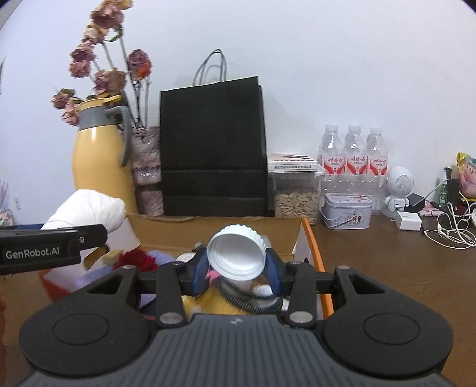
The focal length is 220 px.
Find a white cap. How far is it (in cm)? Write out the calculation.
Pixel: (235, 253)
Edges: (232, 281), (240, 225)
Apparent size = √((240 − 232)² + (281 − 225)²) = 57 px
True size ≈ 3.6 cm
Distance = focal length × true size / apparent size = 220 × 3.6 / 57 = 13.9 cm
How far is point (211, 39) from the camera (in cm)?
50.8
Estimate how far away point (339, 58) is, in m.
0.458
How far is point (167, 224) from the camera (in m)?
0.386
